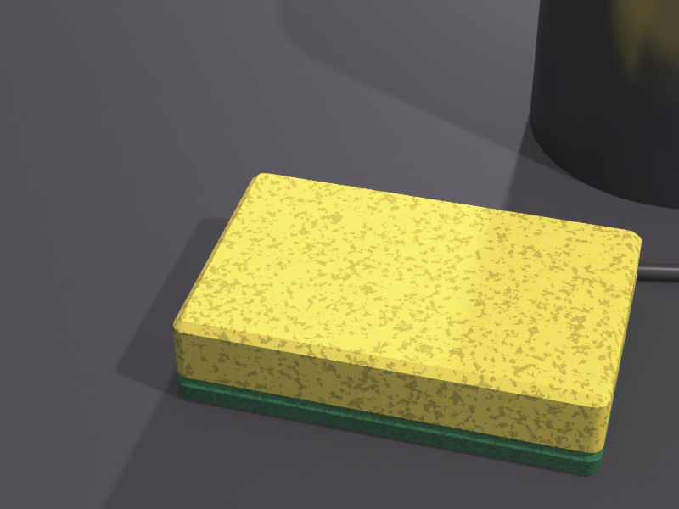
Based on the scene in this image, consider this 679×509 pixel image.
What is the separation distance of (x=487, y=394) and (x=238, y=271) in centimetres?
7.1

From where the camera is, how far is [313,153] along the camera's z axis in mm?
472

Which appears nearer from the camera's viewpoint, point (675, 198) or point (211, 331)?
point (211, 331)

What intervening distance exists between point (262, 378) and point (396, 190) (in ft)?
0.33

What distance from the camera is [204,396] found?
384 millimetres

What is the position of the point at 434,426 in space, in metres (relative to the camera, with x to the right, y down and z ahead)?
(0.022, 0.040, 0.371)

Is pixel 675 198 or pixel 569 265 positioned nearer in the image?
pixel 569 265

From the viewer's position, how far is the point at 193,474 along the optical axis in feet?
1.20

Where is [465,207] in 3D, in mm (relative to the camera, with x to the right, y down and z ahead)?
(33, -12, 409)

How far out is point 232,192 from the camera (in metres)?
0.46

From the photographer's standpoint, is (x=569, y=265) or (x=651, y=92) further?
(x=651, y=92)

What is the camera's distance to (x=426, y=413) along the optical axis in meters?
0.37

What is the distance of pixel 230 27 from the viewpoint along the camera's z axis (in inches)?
20.93

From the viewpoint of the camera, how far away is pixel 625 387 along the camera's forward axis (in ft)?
1.28

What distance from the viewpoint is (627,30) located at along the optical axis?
42.3cm

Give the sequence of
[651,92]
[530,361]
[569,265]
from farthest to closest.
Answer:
[651,92] → [569,265] → [530,361]

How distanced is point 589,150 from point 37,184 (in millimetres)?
160

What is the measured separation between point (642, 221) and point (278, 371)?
129 millimetres

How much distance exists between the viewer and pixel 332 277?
1.267ft

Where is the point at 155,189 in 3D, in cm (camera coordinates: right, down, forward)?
(-5.3, -1.9, 45.7)

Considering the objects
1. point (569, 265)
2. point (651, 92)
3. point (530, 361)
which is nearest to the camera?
point (530, 361)

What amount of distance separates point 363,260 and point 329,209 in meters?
0.02

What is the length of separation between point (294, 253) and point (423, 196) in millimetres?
72
